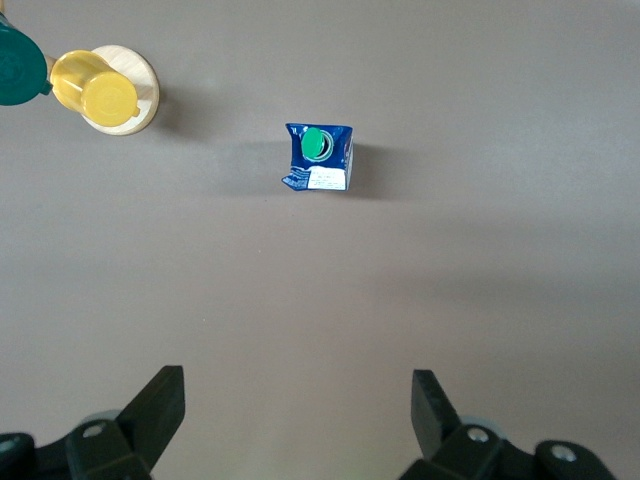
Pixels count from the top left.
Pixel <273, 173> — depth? about 60.2 centimeters
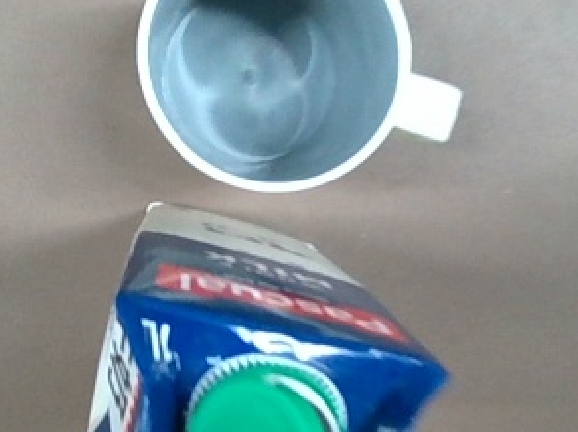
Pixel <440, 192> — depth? about 33.9 centimeters
